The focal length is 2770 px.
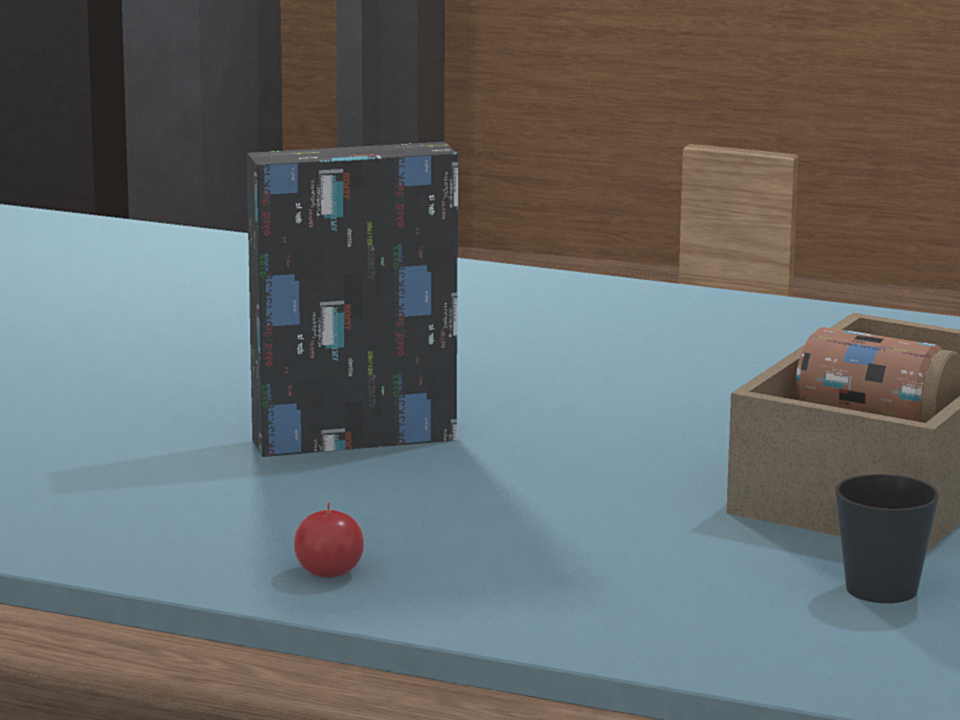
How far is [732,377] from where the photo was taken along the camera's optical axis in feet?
9.888

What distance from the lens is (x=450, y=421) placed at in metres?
2.804

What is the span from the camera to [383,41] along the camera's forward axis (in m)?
5.254

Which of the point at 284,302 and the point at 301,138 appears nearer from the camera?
the point at 284,302

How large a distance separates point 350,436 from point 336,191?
0.834ft

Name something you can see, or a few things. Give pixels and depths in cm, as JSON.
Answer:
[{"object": "jar", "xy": [877, 374], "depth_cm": 261.2}, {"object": "box", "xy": [353, 297], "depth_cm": 273.6}]

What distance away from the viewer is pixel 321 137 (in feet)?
19.285

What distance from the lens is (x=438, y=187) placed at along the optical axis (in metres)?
2.725

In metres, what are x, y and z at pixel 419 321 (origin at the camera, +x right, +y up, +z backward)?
(-0.060, 0.038, -2.763)

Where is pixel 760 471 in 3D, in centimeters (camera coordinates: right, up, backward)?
(26.2, -10.4, -259.3)

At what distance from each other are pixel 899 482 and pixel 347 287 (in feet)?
1.968

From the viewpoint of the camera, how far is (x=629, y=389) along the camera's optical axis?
2972mm

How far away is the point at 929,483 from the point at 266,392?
66.5 cm

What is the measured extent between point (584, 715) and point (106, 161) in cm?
149.0

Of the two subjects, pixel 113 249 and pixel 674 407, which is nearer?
pixel 674 407

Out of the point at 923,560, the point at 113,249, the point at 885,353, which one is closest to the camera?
the point at 923,560

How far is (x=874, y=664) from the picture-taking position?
229.6 centimetres

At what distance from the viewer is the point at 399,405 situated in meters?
2.784
